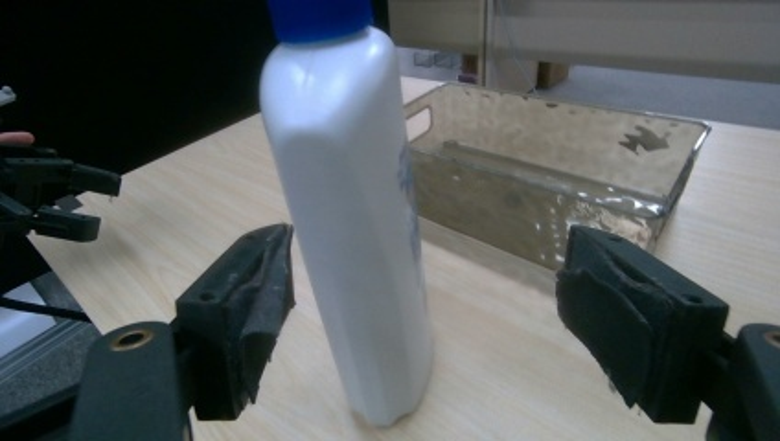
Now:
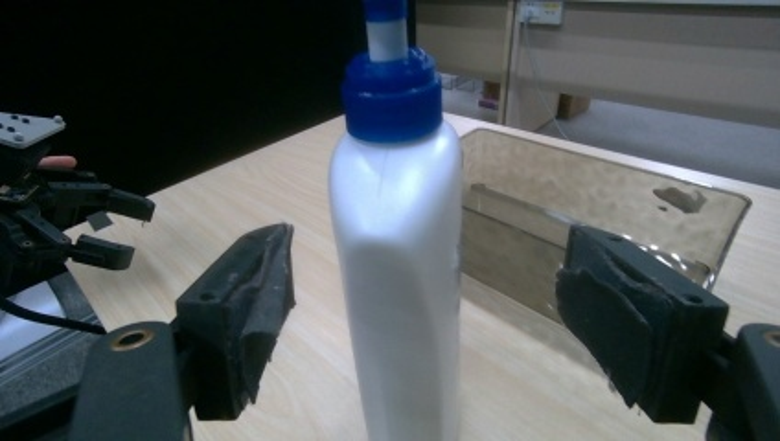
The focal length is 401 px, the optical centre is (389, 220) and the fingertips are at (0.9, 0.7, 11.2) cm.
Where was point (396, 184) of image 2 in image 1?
[324, 81]
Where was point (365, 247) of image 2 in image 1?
[293, 139]
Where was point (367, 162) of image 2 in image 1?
[293, 62]
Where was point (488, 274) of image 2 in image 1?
[460, 222]
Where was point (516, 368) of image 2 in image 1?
[488, 305]
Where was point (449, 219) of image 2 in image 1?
[387, 121]
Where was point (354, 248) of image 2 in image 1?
[283, 145]
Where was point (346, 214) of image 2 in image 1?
[275, 115]
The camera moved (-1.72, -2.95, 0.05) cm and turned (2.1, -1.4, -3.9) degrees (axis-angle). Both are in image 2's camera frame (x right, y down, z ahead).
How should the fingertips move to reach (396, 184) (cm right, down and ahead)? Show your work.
Same point in image 1: (324, 81)
Lens distortion: small
Without the rotation = (324, 81) rotated by (-2.1, 1.4, 3.9) degrees = (344, 94)
Parallax in y = 94 - 184 = -90 px
Pixels from centre = 94 - 220 = -126 px
Depth = (focal length · move down - pixels from centre · move ahead) / parallax = (401 · (-2.95) - (-126) · 0.05) / (-90) = (-1182.95 - (-6.3)) / (-90) = -1176.65 / (-90) = 13.1 cm
Right of the camera = (x - centre x) · depth / focal length = (396 - 389) · 13.1 / 401 = 0.2 cm
Down from the camera = (y - centre y) · depth / focal length = (184 - 220) · 13.1 / 401 = -1.2 cm
From the fingertips = (right, down, depth) - fingertips = (0.2, -1.2, 13.1) - (0.9, 0.7, 11.2) = (-0.7, -1.9, 1.9) cm
If I closed now, would that point be between the fingertips? no
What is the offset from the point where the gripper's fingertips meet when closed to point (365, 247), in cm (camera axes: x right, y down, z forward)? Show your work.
Same point in image 1: (293, 139)
Lens distortion: small
Without the rotation = (293, 139) rotated by (-2.1, 1.4, 3.9) degrees = (309, 149)
Parallax in y = 149 - 247 = -98 px
Pixels from centre = 149 - 220 = -71 px
Depth = (focal length · move down - pixels from centre · move ahead) / parallax = (401 · (-2.95) - (-71) · 0.05) / (-98) = (-1182.95 - (-3.55)) / (-98) = -1179.4 / (-98) = 12.0 cm
Right of the camera = (x - centre x) · depth / focal length = (365 - 389) · 12.0 / 401 = -0.7 cm
Down from the camera = (y - centre y) · depth / focal length = (247 - 220) · 12.0 / 401 = 0.8 cm
From the fingertips = (right, down, depth) - fingertips = (-0.7, 0.8, 12.0) - (0.9, 0.7, 11.2) = (-1.6, 0.1, 0.8) cm
If I closed now, would that point be between the fingertips? maybe
